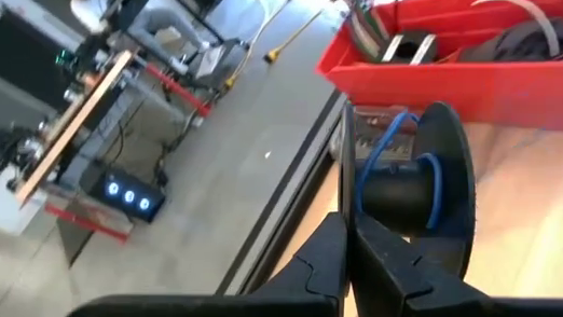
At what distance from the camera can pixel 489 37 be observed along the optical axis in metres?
0.353

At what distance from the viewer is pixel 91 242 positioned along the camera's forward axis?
3160 mm

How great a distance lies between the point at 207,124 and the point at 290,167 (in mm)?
1273

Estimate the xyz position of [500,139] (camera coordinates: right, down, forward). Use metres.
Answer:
(0.223, -0.019, 0.337)

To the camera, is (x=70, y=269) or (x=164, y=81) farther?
(x=70, y=269)

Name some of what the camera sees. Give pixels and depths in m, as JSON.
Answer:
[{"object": "black spool", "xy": [428, 188], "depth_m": 0.119}]

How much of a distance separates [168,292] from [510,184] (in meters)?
2.026

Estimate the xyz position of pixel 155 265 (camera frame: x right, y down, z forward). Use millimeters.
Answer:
(-794, 683, 2245)

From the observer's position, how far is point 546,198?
280 mm

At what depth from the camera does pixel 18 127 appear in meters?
2.719

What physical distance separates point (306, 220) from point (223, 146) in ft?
7.002

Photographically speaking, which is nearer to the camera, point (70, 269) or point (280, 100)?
point (280, 100)

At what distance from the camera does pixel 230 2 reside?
4.070m

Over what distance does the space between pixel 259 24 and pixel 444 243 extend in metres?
3.419

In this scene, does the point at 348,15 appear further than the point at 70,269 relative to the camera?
No

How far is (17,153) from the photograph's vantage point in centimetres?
263.6

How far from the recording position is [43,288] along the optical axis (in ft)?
10.788

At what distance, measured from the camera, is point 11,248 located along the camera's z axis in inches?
173.92
